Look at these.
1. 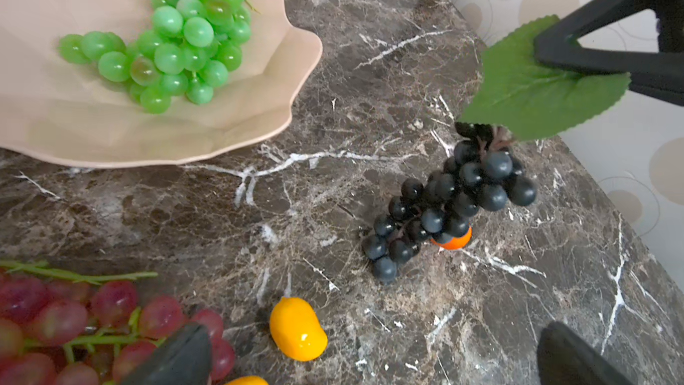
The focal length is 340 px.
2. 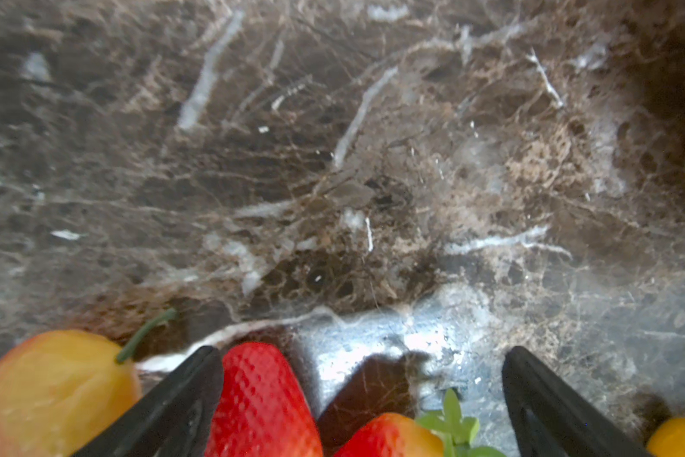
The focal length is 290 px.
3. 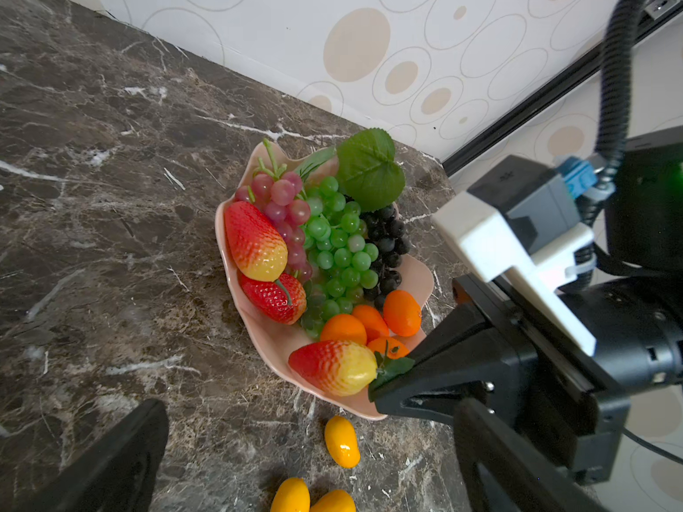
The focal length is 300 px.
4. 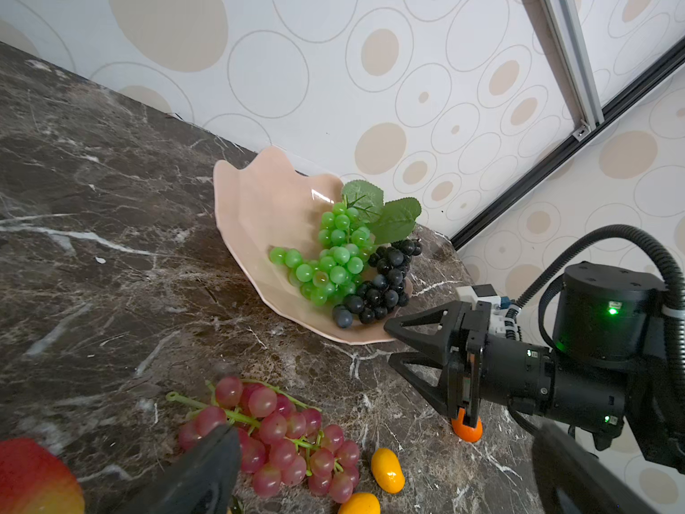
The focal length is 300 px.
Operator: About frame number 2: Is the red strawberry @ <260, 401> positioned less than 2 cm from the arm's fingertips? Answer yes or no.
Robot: No
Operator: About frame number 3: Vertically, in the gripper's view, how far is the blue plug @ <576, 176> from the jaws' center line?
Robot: 5.7 cm up
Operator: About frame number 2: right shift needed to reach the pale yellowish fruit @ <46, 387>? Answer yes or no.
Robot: No
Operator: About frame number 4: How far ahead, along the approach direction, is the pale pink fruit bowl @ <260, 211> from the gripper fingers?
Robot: ~28.2 cm
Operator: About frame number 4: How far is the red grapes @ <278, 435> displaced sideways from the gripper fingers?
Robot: 7.1 cm left
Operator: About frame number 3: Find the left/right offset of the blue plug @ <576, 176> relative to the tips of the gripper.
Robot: 11.6 cm right
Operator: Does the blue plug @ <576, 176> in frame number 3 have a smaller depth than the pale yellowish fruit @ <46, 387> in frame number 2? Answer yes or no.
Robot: No
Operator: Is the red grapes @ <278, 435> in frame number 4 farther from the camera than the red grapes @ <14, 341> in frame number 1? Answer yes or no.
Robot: Yes
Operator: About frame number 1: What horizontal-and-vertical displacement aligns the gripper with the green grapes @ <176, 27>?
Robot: 12.7 cm left, 5.6 cm up
